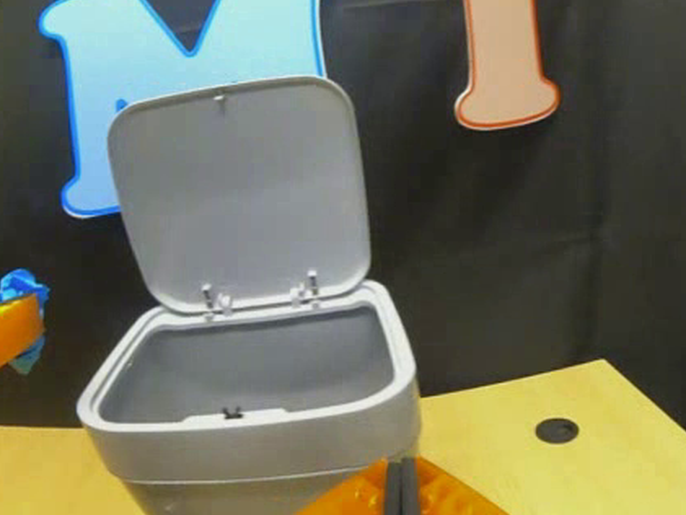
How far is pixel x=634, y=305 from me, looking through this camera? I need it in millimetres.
Roughly 643 millimeters from the viewpoint.
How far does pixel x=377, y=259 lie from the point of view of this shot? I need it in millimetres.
Pixel x=377, y=259 sits about 622 millimeters away.
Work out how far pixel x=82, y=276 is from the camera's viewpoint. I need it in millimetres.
Somewhere near 587 millimeters.
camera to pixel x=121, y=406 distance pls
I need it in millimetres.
It's about 303 millimeters away.
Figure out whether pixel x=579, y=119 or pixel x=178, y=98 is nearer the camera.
It looks like pixel x=178, y=98 is nearer.
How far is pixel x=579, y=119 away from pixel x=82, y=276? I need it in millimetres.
About 659 millimeters apart.
